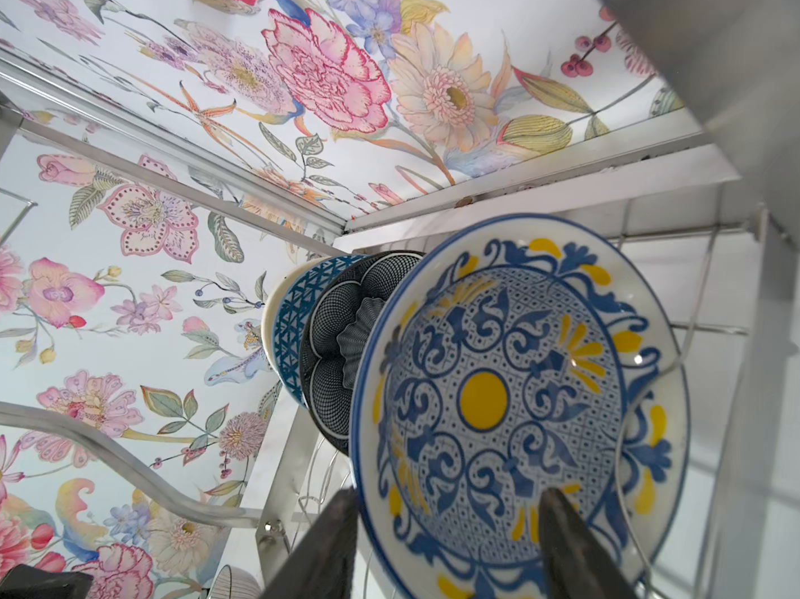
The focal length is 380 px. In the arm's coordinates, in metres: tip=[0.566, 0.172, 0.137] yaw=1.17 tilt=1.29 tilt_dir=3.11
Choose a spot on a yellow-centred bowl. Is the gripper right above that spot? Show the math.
Yellow-centred bowl: at (501, 395)
Spot straight below the gripper: (608, 531)
Offset right in the picture: about -0.007 m
Offset up in the picture: about 0.039 m
Picture right, in the arm's axes = (cos(yaw), sin(yaw)) = (cos(1.17), sin(1.17)) = (0.390, 0.921)
Picture up, in the arm's axes = (-sin(yaw), cos(yaw)) = (-0.921, 0.390)
Move = offset right * picture right + offset up * picture up = -0.007 * (0.390, 0.921) + 0.039 * (-0.921, 0.390) = (-0.039, 0.009) m
Target = tip + move = (0.566, 0.172) + (-0.039, 0.009) = (0.527, 0.181) m
Length of the move = sqrt((-0.039)^2 + 0.009^2) = 0.040 m
Lined up (within 0.02 m)? 0.040 >= 0.02, so no
